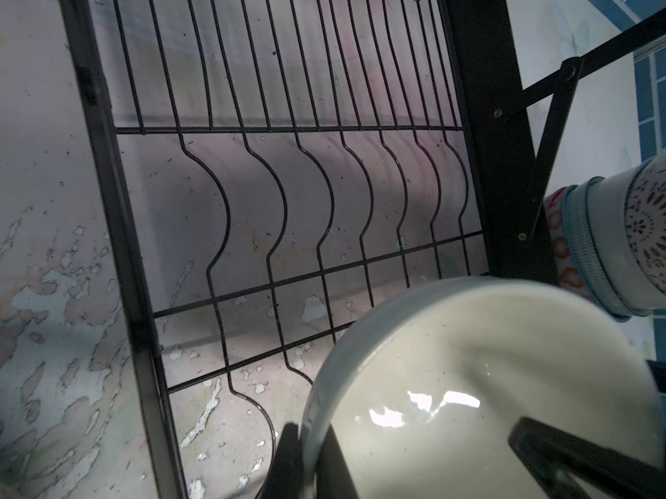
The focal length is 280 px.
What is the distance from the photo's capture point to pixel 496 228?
0.266 metres

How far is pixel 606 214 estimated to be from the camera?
0.747 feet

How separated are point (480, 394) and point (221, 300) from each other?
145 millimetres

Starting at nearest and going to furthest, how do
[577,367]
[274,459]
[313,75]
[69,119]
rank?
1. [274,459]
2. [577,367]
3. [69,119]
4. [313,75]

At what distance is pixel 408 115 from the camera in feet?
0.880

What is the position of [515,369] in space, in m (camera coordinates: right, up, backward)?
(0.073, -0.046, -0.117)

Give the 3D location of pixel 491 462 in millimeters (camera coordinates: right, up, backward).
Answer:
(69, -87, -123)

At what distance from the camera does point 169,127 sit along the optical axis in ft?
0.549

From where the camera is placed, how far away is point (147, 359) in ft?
0.484

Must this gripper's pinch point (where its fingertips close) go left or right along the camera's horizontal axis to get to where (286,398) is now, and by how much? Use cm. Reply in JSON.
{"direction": "left", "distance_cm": 2.3}

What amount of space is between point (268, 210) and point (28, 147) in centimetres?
12.9

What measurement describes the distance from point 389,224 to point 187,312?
165mm

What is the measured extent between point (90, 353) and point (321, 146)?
0.190 m

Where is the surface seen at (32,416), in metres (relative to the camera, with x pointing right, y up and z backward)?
(-0.150, -0.077, -0.119)

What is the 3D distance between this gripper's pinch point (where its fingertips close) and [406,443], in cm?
5.6

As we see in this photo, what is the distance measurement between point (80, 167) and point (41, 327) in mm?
82

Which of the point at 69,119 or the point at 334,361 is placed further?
the point at 69,119

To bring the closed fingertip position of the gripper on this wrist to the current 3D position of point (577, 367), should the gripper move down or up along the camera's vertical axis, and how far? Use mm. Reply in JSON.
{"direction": "up", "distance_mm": 19}

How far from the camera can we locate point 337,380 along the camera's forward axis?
73 millimetres

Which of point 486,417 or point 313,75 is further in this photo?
point 313,75

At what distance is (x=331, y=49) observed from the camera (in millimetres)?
232

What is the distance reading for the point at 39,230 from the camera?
133 millimetres

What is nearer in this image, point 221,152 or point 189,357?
point 189,357

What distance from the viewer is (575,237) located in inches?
9.44

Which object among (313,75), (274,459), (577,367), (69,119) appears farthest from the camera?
(313,75)

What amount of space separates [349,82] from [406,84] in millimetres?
65

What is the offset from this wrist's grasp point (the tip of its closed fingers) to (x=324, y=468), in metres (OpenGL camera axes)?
(0.008, 0.005, 0.020)
